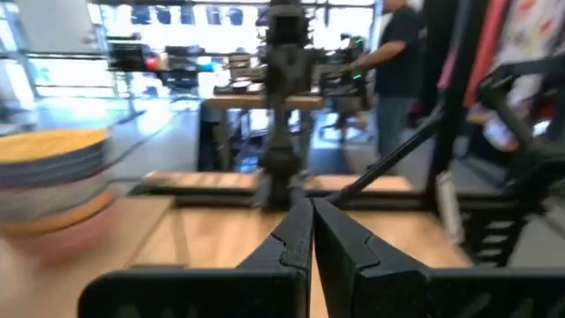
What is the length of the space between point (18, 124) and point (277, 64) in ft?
15.131

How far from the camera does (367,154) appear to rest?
11.095 ft

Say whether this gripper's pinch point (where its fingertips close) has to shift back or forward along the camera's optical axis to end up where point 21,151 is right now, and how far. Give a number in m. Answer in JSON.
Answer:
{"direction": "forward", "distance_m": 0.182}

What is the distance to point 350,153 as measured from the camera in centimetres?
340.2

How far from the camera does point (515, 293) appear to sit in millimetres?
35

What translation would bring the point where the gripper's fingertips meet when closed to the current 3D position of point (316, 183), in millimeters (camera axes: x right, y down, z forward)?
(81, 44, 715)

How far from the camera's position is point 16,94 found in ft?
13.855

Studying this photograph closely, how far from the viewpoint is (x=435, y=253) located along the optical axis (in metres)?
0.578

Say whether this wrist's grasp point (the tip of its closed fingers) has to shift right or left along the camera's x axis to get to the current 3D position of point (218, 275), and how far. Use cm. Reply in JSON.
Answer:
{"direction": "left", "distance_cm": 1.8}

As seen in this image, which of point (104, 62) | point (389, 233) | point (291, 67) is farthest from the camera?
point (104, 62)

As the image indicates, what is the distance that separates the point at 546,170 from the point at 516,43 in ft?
9.734

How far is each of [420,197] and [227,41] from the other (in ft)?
13.378

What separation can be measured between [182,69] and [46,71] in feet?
7.273

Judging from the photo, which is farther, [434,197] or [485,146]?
[485,146]

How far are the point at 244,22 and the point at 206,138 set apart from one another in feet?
6.892

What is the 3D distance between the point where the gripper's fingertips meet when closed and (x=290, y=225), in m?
0.031

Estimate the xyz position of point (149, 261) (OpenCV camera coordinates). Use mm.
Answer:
(-262, 193, 550)

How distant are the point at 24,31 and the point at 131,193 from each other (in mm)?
5427

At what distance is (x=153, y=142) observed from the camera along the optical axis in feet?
11.735

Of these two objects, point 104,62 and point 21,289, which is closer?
point 21,289

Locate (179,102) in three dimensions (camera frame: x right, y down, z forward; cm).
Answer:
(-168.0, -94.9, 455.1)

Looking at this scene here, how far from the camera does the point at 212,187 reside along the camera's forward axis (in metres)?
0.777

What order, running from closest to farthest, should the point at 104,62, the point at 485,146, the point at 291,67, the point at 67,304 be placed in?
1. the point at 67,304
2. the point at 291,67
3. the point at 485,146
4. the point at 104,62

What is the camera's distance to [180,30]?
415.9 cm

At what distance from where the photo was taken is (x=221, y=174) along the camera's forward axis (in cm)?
89.6

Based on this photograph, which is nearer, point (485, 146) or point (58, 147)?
point (58, 147)

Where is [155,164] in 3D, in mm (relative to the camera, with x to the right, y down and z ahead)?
(-1326, 33, 2927)
